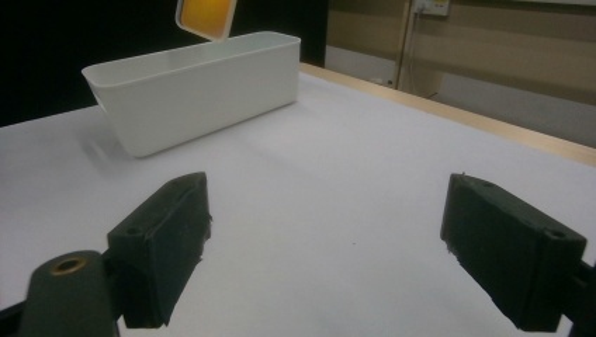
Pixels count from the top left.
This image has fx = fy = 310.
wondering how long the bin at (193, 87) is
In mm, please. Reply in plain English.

Roughly 257 millimetres.

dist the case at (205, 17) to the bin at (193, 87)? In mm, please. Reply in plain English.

About 89 millimetres apart.

